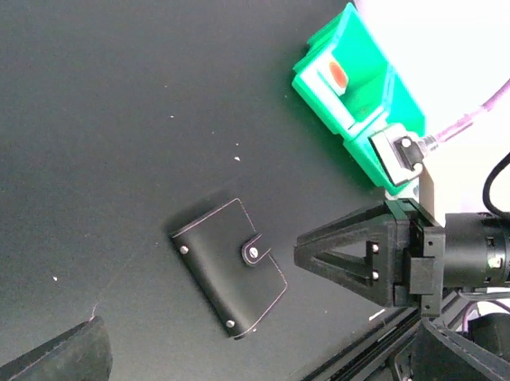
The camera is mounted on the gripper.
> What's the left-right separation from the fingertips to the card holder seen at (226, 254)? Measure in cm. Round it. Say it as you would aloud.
left: three centimetres
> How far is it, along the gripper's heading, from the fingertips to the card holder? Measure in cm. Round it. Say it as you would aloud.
nineteen centimetres
